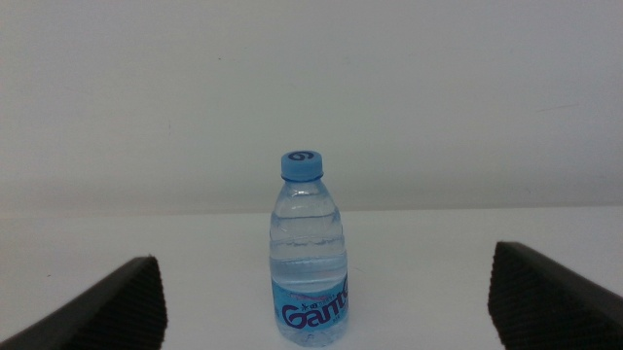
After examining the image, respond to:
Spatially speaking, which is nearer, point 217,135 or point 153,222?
point 153,222

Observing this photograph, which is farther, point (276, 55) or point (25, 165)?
point (25, 165)

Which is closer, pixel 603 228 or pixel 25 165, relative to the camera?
pixel 603 228

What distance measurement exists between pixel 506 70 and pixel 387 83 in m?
0.155

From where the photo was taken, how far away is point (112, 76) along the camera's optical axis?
0.595 metres

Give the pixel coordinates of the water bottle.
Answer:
(311, 255)

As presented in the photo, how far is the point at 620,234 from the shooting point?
527mm

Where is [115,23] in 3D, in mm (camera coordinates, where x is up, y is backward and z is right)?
(191, -563, -249)

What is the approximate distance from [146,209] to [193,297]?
28.2 centimetres

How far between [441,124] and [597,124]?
213mm

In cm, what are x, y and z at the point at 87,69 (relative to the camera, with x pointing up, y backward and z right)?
(14.0, -59.1, -29.9)

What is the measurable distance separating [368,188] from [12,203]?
54.2 centimetres

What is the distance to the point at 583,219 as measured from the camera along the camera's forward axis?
1.857ft

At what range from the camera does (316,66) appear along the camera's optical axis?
22.97 inches

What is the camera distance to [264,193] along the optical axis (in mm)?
665

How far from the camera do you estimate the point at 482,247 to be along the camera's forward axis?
20.28 inches

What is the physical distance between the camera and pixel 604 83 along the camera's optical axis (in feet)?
1.921

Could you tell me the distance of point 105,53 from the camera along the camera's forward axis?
22.87 inches
